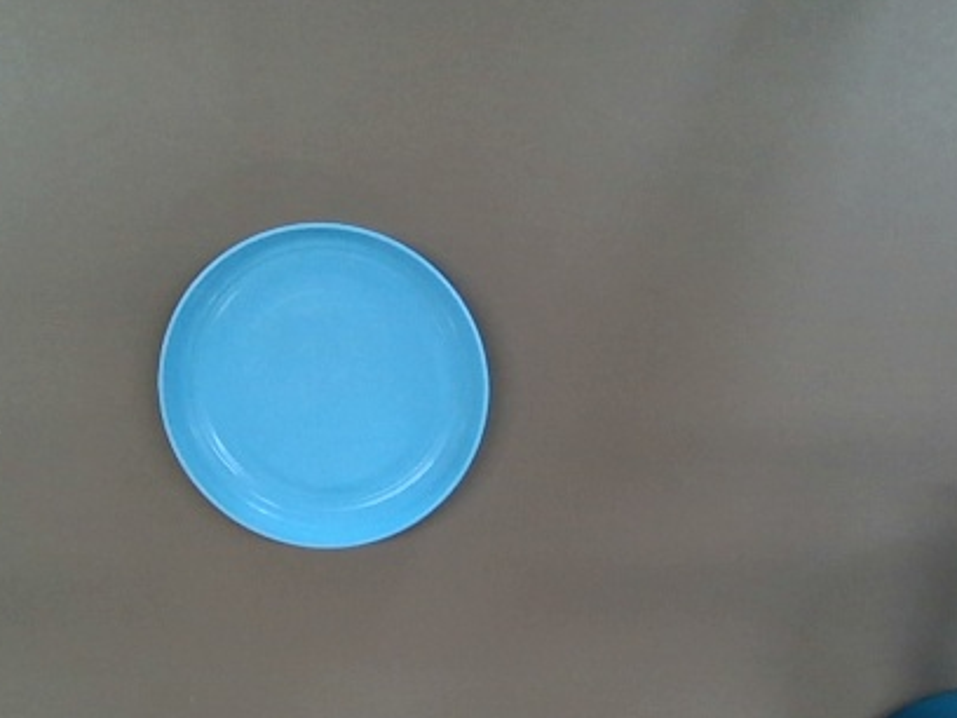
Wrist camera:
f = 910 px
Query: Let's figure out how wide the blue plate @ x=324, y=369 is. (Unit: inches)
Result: About 7.9in across.
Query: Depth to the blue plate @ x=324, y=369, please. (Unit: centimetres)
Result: 56.7cm or so.
